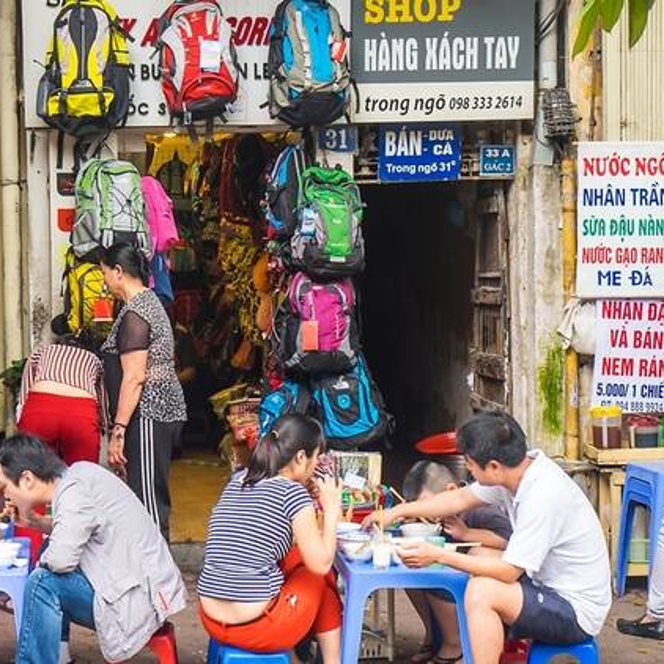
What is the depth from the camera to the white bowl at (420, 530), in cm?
623.6
